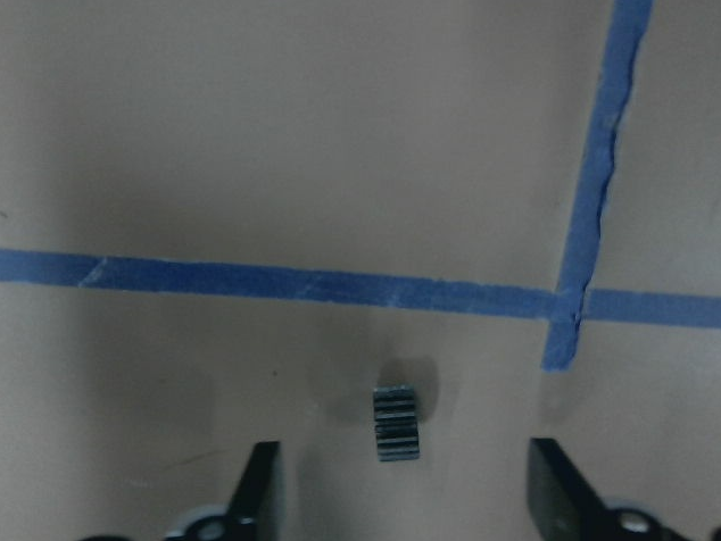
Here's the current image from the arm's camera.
Give me the range from the camera to pixel x=577, y=136. In cm, please. Format: JSON
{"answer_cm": 14.3}
Give me the range from the camera to pixel x=5, y=490. In cm, please. Format: JSON
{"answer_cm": 17.7}
Give me the range from the camera to pixel x=56, y=490. In cm, please. Format: JSON
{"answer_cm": 17.7}
Give me the range from the camera to pixel x=257, y=230. In cm, please. Format: JSON
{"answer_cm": 15.0}
Give me the range from the camera to pixel x=232, y=435. In cm, please. Format: JSON
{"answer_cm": 17.0}
Give me the range from the camera to pixel x=480, y=98. In cm, please. Format: JSON
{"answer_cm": 14.0}
